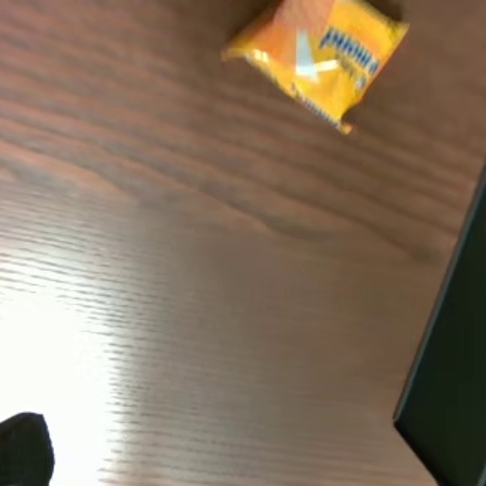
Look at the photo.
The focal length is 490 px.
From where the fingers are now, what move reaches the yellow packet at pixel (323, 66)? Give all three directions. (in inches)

Your fingertips get to the yellow packet at pixel (323, 66) if you move the hand 1 inch to the right, 2 inches up and 7 inches forward.

